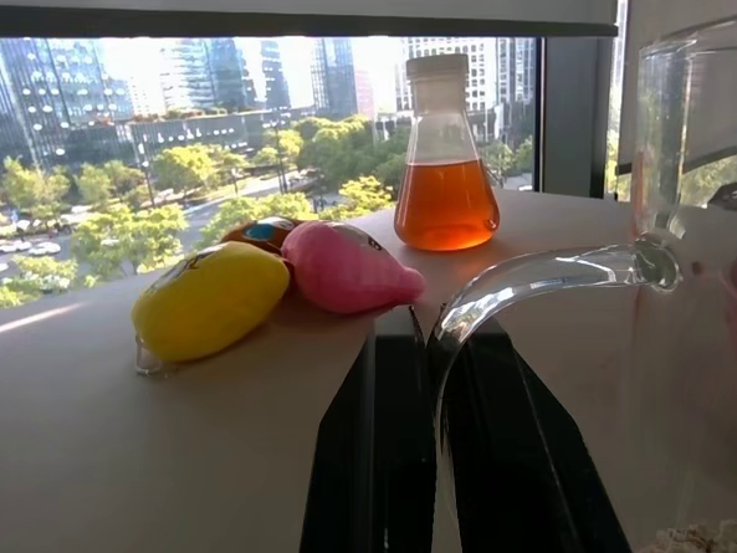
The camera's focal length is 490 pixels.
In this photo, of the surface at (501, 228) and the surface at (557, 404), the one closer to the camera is the surface at (557, 404).
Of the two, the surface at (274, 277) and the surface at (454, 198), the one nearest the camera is the surface at (274, 277).
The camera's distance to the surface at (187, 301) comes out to 29.0 cm.
